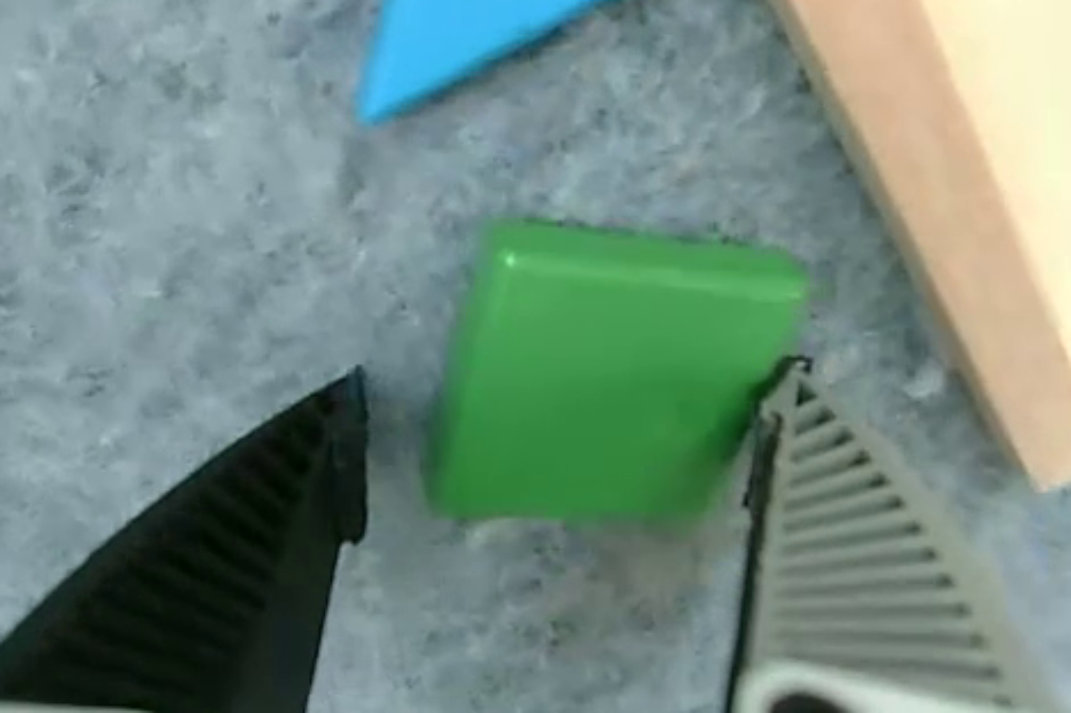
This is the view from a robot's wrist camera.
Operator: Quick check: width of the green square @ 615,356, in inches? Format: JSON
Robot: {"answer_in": 1.3}
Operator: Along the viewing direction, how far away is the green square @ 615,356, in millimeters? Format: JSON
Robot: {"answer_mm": 110}
